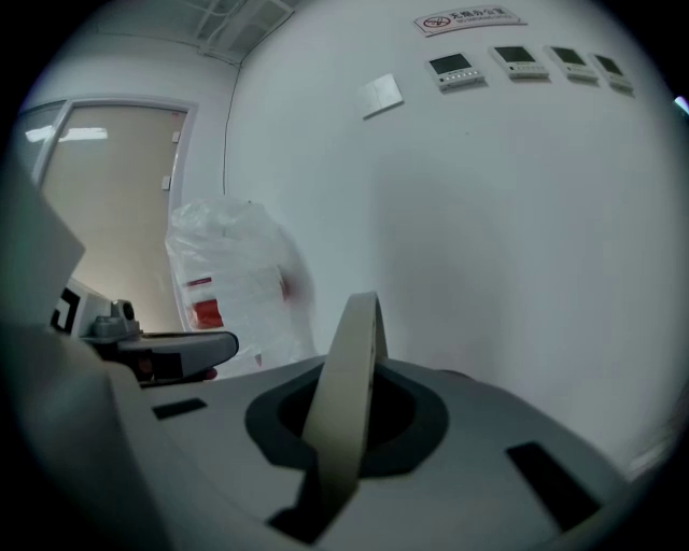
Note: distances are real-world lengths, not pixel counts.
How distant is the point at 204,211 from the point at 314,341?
0.396 meters

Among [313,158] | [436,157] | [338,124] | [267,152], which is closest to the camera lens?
[436,157]

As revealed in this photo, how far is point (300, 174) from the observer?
364 mm

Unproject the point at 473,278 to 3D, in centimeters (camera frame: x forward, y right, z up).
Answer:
(20.5, 18.5, -0.6)

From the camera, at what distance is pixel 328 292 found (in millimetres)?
368

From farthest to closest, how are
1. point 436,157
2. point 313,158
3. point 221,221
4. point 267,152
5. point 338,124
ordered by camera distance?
1. point 267,152
2. point 313,158
3. point 338,124
4. point 221,221
5. point 436,157

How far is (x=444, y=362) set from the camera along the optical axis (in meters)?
0.242

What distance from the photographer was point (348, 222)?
0.312 metres

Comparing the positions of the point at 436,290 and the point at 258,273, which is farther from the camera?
the point at 258,273

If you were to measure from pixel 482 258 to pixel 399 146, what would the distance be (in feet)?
0.738

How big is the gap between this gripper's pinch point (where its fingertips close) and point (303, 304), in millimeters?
341

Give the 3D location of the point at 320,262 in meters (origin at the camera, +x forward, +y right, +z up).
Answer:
(0.370, -0.064, 0.028)

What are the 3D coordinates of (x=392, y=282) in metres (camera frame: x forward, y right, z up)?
(0.280, 0.078, -0.015)

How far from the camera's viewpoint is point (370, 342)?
89 mm

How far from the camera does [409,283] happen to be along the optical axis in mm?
263

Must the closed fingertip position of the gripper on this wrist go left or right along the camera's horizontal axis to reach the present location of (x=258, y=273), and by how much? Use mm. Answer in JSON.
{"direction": "left", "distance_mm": 181}

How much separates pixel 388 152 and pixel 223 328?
0.452 metres

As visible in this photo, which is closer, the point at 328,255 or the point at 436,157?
the point at 436,157

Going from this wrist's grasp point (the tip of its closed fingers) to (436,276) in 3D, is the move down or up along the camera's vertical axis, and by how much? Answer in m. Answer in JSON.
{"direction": "up", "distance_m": 0.050}

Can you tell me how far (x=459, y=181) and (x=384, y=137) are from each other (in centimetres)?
15.4

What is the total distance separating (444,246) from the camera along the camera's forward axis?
0.224 meters

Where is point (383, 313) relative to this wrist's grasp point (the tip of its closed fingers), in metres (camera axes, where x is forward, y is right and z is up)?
(0.191, 0.074, -0.022)

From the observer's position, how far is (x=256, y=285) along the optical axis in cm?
31.2

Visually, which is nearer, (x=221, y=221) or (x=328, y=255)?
(x=221, y=221)

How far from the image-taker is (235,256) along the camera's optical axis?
10.58 inches

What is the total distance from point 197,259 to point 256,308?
0.495 feet

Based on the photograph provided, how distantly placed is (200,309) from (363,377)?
0.352m
